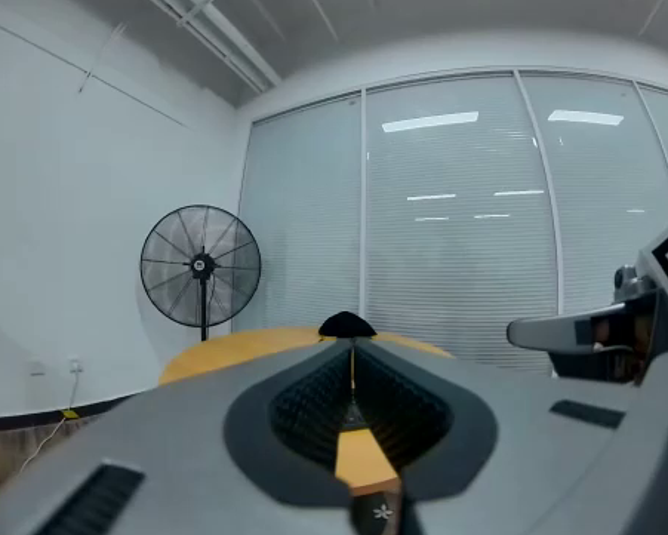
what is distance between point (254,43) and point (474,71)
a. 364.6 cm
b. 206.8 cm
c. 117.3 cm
b
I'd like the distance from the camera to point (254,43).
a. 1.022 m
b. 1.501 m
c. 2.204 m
b
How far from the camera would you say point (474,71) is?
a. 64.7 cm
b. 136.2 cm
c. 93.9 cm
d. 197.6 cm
c
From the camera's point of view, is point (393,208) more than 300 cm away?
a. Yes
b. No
b
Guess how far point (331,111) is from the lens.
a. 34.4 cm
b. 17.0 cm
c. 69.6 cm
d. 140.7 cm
d
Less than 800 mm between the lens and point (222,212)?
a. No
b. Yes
a
